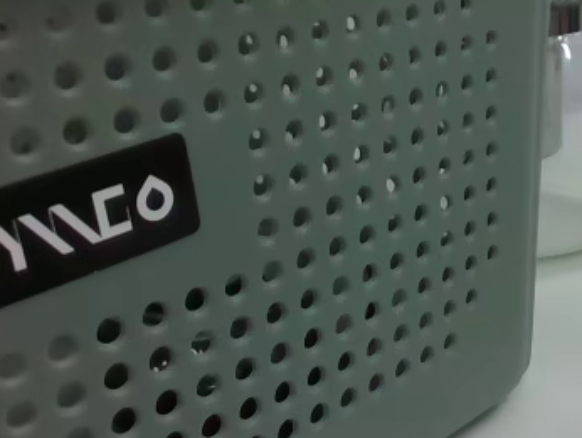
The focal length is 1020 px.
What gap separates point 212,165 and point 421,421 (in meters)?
0.109

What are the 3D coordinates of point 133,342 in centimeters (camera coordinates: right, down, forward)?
(-3.2, 2.5, 21.4)

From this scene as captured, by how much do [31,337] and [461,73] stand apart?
13.0cm

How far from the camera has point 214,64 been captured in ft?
0.700

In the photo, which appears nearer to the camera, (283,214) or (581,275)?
(283,214)

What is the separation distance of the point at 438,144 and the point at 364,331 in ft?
0.172

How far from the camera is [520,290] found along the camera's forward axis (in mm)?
307

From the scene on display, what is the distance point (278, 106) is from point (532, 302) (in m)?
0.134

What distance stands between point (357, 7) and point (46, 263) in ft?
0.302

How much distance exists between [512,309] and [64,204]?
0.512ft

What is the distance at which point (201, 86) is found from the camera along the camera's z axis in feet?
0.697

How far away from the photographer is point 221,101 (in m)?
0.216

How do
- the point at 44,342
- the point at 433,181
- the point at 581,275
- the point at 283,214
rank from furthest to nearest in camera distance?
1. the point at 581,275
2. the point at 433,181
3. the point at 283,214
4. the point at 44,342

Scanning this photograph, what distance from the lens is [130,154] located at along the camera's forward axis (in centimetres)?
20.5

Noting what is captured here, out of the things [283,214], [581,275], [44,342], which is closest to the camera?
[44,342]

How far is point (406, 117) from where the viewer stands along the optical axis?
0.835 ft

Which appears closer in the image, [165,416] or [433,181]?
[165,416]

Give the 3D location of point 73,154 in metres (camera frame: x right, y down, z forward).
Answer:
(-0.041, -0.012, 0.197)

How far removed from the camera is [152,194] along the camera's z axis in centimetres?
20.9

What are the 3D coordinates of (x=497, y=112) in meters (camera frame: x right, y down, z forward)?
(0.057, -0.030, 0.280)

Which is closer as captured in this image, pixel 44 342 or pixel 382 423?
pixel 44 342

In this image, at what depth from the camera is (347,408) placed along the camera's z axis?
0.260m

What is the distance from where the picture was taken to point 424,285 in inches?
10.83
